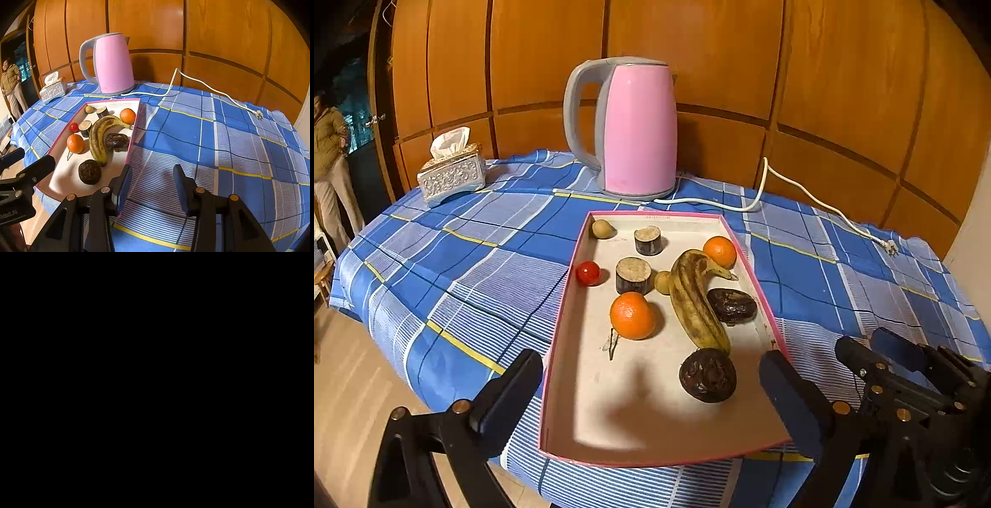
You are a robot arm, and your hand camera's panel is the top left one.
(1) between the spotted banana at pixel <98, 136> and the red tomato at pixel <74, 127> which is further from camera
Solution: The red tomato.
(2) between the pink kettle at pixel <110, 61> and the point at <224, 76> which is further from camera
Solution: The point at <224, 76>.
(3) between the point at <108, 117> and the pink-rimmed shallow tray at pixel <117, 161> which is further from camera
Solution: The point at <108, 117>.
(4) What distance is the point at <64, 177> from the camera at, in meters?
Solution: 0.179 meters.
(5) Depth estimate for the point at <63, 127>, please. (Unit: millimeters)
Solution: 303 millimeters.
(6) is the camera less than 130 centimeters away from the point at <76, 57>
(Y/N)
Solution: Y.
